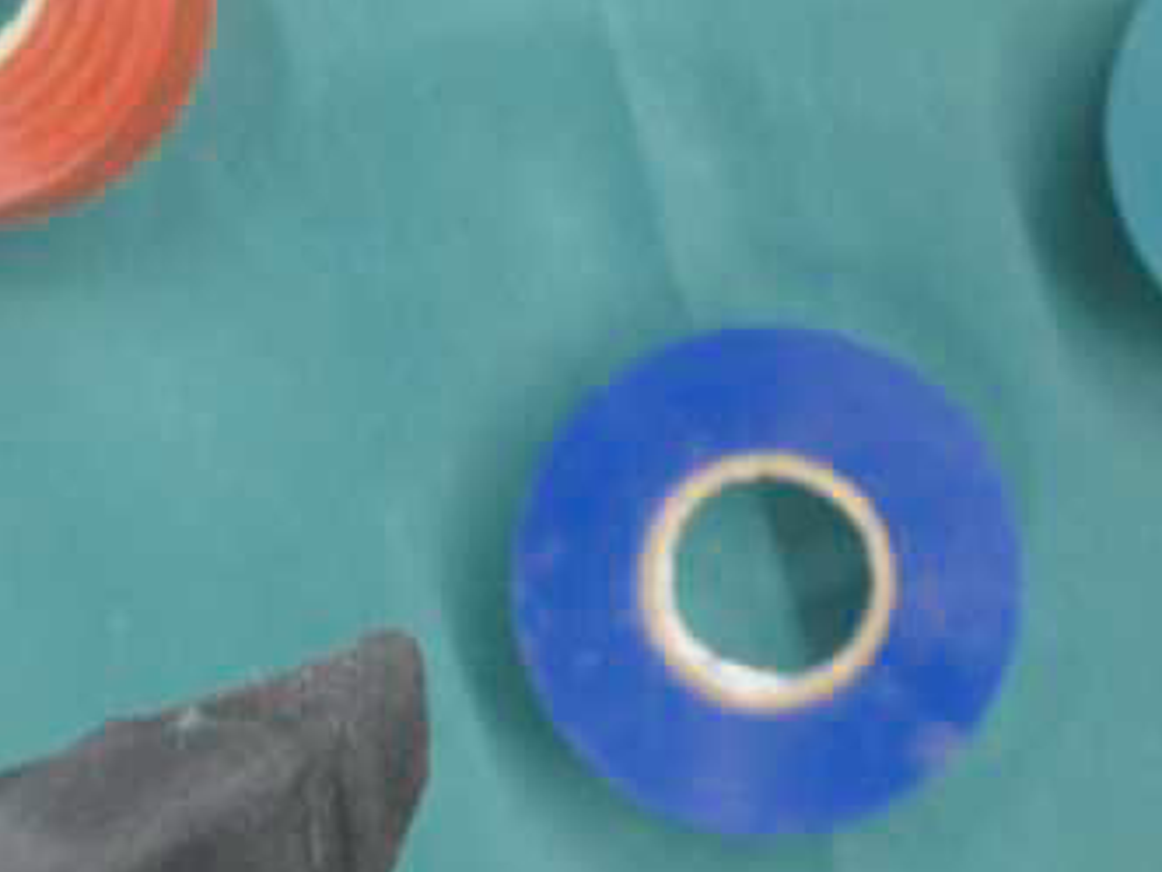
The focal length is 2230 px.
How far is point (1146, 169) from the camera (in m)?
0.322
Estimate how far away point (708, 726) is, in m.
0.328
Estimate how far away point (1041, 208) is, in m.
0.339
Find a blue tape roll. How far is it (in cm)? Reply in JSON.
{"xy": [743, 751], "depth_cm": 32.8}
